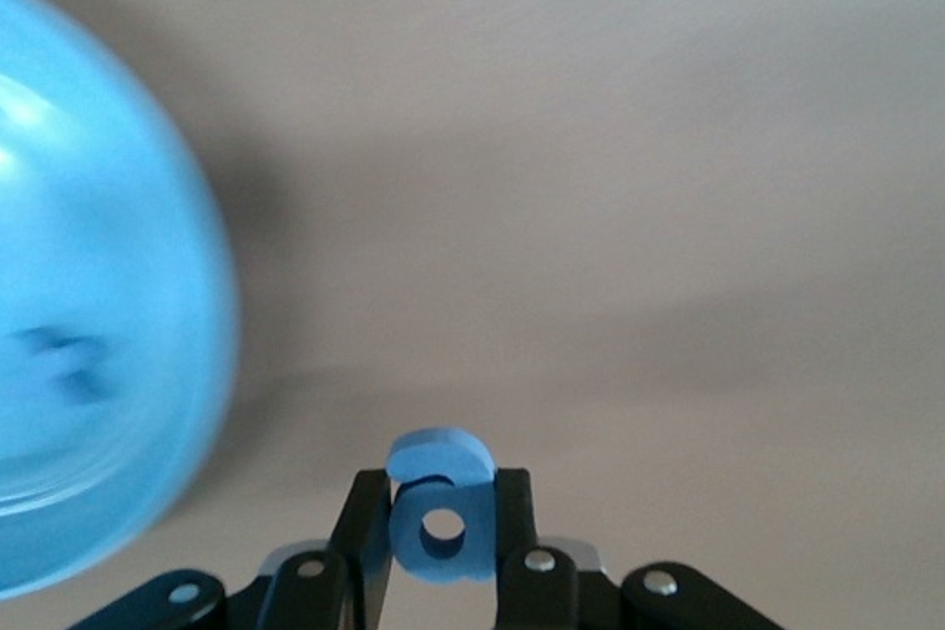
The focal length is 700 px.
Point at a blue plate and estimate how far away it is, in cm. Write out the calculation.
Position in the image: (71, 330)
Endpoints: (70, 22), (70, 574)
Apparent span = 574 - 22 = 552 px
True span ≈ 16.5 cm
Depth = focal length · true span / apparent span = 700 · 16.5 / 552 = 20.9 cm
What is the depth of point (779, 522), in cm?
26.1
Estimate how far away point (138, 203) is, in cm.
20.9
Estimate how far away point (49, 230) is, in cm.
21.2
